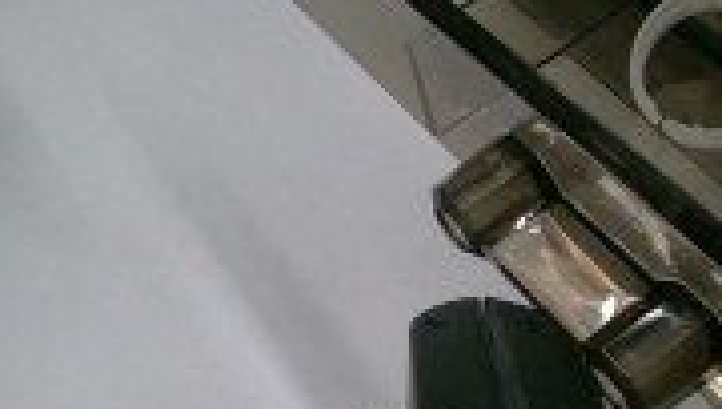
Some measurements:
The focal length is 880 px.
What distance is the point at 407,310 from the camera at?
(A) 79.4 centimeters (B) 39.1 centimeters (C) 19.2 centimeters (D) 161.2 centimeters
C
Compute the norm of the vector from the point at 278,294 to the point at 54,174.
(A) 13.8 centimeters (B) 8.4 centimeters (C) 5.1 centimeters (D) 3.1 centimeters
B
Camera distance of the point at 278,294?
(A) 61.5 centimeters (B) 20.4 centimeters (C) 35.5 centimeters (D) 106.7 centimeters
B
